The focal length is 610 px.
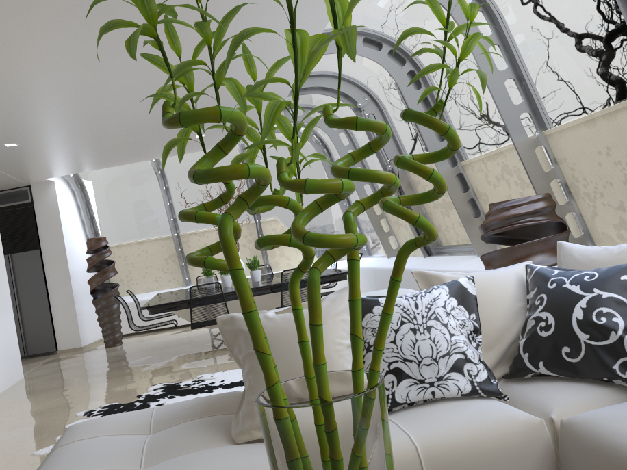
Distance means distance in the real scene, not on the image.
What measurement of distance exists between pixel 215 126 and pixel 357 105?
686 cm

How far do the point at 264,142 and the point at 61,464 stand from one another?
1.79 metres

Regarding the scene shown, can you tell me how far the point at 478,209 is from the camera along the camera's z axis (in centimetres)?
646

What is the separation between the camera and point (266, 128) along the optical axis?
2.84 ft

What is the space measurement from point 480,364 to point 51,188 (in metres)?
9.47

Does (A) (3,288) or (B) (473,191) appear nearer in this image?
(B) (473,191)

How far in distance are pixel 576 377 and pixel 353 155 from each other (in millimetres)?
1650

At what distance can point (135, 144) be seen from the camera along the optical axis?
841cm

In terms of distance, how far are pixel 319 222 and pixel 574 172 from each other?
684cm

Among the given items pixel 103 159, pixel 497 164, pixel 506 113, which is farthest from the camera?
pixel 103 159

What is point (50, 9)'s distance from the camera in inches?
152

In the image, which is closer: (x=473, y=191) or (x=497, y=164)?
(x=497, y=164)

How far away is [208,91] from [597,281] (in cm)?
489

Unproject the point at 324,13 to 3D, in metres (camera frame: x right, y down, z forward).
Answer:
(0.08, -1.72, 4.73)

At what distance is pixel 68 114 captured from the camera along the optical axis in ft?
20.8

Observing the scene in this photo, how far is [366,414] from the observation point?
859mm

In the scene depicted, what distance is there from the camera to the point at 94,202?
1121 cm

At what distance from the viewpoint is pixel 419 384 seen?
7.48ft

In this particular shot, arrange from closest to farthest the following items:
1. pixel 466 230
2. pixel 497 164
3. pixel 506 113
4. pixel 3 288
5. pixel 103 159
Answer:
pixel 506 113 < pixel 497 164 < pixel 466 230 < pixel 3 288 < pixel 103 159

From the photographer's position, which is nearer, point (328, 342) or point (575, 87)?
point (328, 342)

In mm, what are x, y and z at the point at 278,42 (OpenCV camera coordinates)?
(-303, -1650, 5225)

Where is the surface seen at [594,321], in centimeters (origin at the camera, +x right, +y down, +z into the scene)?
(103, 32, 223)

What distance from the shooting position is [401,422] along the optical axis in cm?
215
